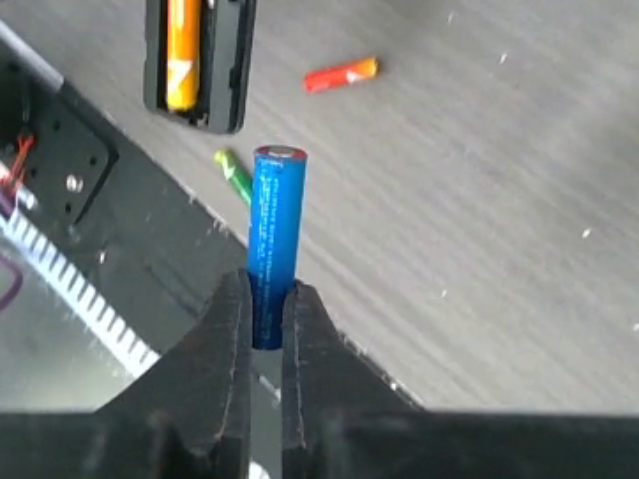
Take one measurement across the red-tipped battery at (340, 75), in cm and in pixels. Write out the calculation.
Real span ≈ 4.3 cm
Opposite edges: (303, 85), (377, 67)
Apparent span = √((377 - 303)² + (85 - 67)²) = 76 px
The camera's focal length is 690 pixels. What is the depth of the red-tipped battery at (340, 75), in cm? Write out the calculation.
Depth = focal length · real span / apparent span = 690 · 4.3 / 76 = 39.0 cm
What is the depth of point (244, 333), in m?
0.11
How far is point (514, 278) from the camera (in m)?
0.35
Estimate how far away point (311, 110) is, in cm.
39.3
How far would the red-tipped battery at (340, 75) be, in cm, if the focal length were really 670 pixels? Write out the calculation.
Depth = focal length · real span / apparent span = 670 · 4.3 / 76 = 37.9 cm
